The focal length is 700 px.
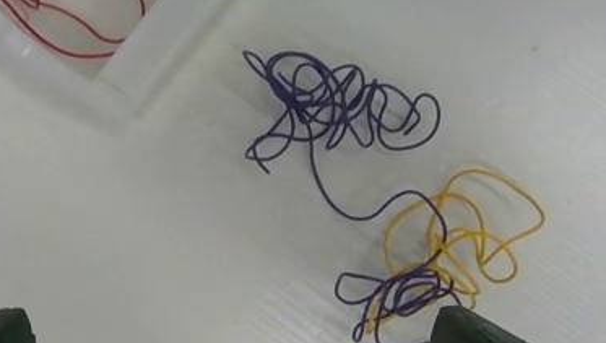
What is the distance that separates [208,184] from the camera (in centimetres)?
38.5

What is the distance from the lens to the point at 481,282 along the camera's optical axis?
36.8cm

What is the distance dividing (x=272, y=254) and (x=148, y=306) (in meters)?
0.076

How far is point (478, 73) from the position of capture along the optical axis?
1.228 ft

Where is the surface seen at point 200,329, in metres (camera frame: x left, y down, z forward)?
(0.057, 0.087, 0.381)

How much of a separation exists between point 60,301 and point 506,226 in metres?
0.248

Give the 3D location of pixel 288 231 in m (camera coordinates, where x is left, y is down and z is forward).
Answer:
(0.009, 0.033, 0.379)

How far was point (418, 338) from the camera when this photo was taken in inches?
14.55

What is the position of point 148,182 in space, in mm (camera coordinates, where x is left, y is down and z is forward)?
(87, 7, 389)

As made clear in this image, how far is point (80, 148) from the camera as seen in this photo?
39.4 cm

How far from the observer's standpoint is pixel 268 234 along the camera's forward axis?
38.0cm

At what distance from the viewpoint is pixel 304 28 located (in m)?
0.385

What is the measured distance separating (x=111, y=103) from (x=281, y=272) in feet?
0.415

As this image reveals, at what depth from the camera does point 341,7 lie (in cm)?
38.3

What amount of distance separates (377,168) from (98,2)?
0.181m

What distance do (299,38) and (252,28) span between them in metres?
0.026

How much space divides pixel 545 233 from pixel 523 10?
113 mm

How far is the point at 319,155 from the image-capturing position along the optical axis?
14.95 inches
